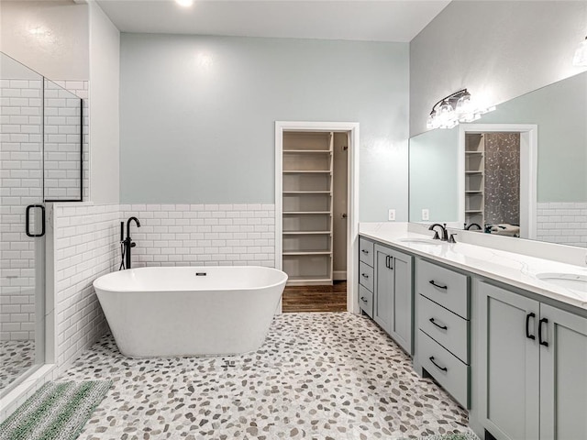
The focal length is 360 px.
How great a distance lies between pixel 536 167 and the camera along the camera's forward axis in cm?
225

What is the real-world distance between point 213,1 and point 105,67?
118 cm

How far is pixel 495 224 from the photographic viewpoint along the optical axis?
2664 millimetres

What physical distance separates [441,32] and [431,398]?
310 cm

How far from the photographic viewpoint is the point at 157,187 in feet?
12.3

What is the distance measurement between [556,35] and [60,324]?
12.5ft

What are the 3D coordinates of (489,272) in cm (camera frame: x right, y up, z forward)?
(96, -26, 176)

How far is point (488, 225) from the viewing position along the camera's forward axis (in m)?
2.74

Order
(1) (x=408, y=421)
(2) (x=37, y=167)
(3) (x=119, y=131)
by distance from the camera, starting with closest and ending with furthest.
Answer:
1. (1) (x=408, y=421)
2. (2) (x=37, y=167)
3. (3) (x=119, y=131)

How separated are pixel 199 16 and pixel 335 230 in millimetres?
3477

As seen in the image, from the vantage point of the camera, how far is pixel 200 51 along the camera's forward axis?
12.3 ft

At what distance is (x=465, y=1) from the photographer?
9.74ft

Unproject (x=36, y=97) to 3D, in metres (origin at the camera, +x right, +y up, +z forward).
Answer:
(-1.74, 0.83, 2.43)

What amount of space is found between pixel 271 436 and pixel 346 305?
2.47 m

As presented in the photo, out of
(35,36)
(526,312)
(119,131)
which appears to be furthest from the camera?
(119,131)

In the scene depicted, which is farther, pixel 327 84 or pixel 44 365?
pixel 327 84

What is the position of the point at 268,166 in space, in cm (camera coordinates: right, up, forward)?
(-27, 58, 387)

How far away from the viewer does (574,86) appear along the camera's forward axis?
1.98 meters

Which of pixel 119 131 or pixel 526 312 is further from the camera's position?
pixel 119 131

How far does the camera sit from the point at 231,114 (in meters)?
3.81

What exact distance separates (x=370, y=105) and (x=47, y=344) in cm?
365

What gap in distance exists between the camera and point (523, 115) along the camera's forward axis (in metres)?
2.35
